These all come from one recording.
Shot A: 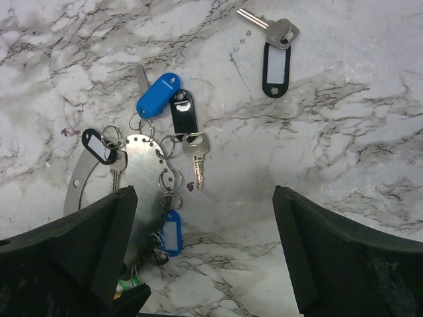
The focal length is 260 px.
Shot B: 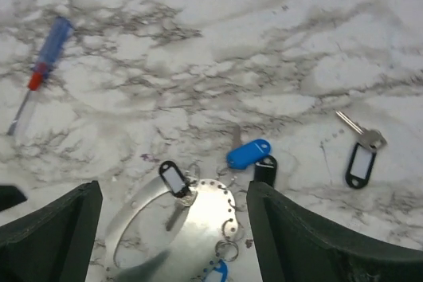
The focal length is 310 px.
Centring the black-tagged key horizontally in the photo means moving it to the left.
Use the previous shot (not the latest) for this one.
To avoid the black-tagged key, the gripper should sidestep right.
